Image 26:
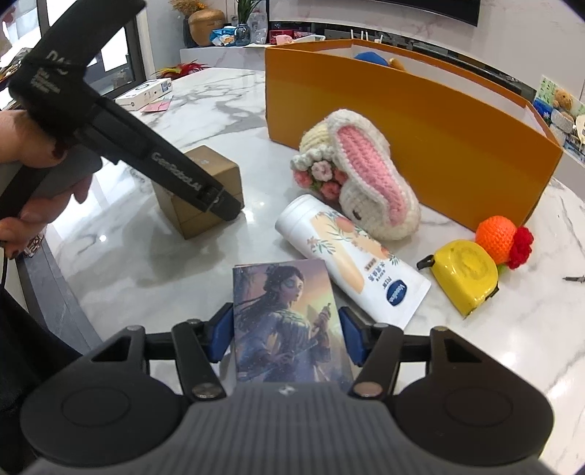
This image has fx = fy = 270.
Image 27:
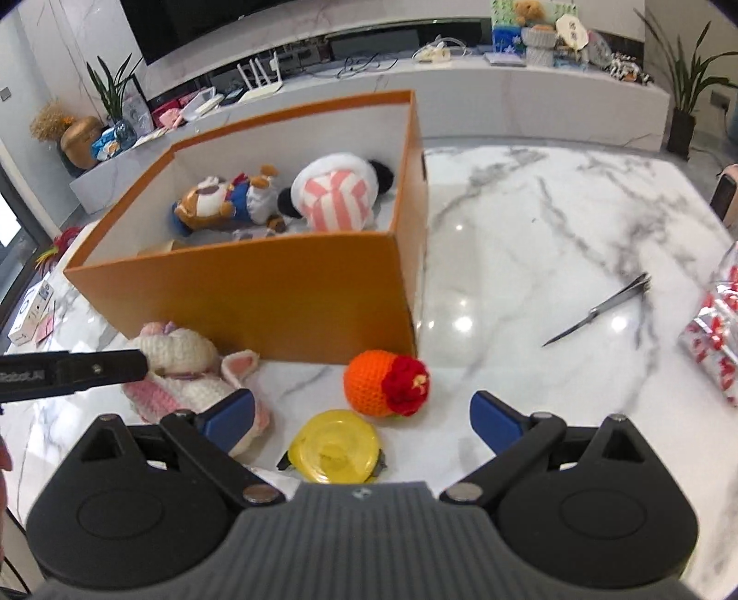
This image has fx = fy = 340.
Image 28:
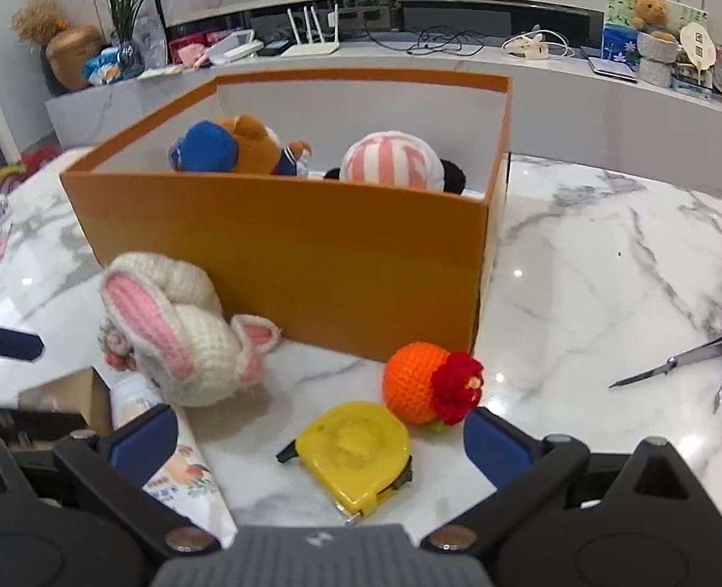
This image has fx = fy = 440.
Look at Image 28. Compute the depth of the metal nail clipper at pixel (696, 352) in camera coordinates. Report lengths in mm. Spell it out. two hundred forty-seven millimetres
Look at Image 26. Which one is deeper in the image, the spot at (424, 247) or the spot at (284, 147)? the spot at (284, 147)
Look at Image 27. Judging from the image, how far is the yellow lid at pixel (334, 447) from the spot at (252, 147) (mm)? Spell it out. two hundred seventy-seven millimetres
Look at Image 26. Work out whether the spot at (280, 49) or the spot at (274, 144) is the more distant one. the spot at (274, 144)
